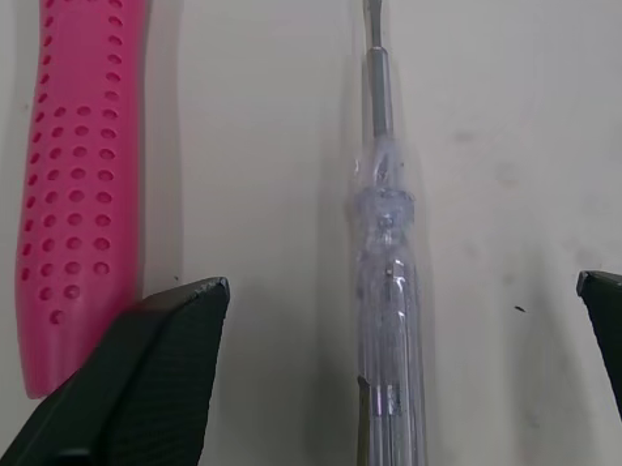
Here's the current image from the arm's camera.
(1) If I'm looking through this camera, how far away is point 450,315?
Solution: 11.7 centimetres.
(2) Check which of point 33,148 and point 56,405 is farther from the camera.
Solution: Point 33,148.
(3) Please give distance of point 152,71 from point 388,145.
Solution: 6.3 centimetres.
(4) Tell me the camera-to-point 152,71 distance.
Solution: 13.4 centimetres.
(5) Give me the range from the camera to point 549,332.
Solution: 11.8 centimetres.
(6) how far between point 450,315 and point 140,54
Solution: 10.2 centimetres.
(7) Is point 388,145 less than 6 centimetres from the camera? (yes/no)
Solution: No.
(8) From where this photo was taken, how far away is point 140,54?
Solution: 13.6 centimetres.
